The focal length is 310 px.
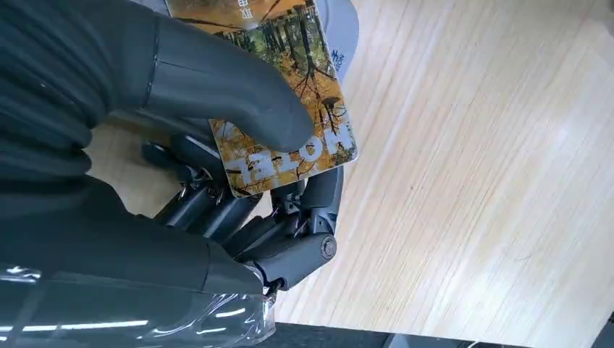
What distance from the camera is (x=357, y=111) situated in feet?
0.938

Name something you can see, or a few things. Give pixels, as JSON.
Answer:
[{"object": "card", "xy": [324, 100]}, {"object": "tabletop", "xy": [471, 182]}]
